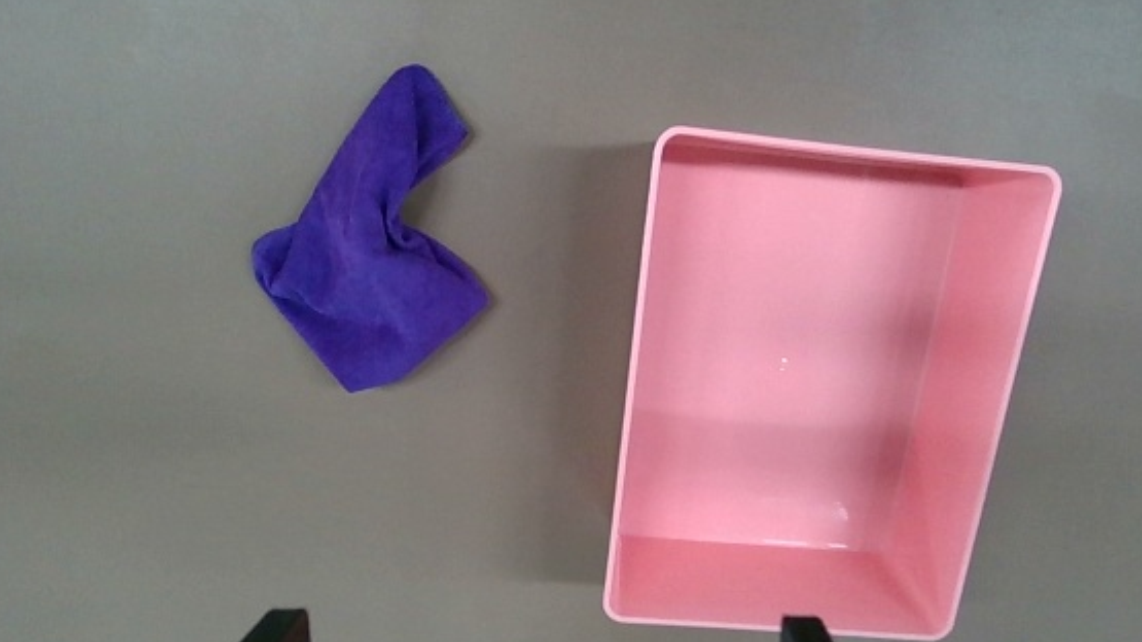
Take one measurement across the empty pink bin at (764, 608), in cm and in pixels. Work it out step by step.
Actual size ≈ 25.0 cm
Edges: (630, 372), (1004, 414)
Size in the image = sqrt((1004 - 630)^2 + (414 - 372)^2) = 376 px
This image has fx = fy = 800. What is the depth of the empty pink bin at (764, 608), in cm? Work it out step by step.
Depth = focal length * actual size / size in the image = 800 * 25.0 / 376 = 53.2 cm
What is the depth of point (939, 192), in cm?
55.8
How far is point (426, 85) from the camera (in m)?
0.521
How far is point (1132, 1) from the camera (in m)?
0.529
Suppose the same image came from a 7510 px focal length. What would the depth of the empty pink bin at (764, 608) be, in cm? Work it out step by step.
Depth = focal length * actual size / size in the image = 7510 * 25.0 / 376 = 499.3 cm
